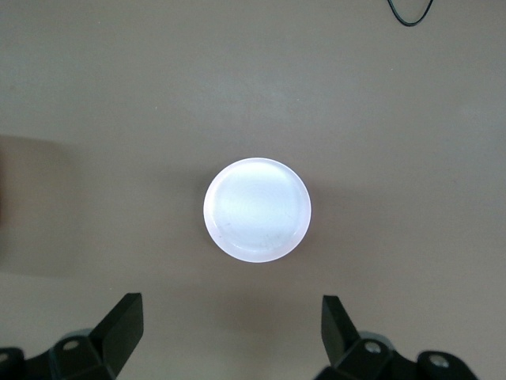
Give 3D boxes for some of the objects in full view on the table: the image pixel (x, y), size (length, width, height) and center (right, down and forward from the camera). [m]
white round plate: [257, 210], [0.182, 0.181, 0.015], [0.007, 0.037, 0.540] m

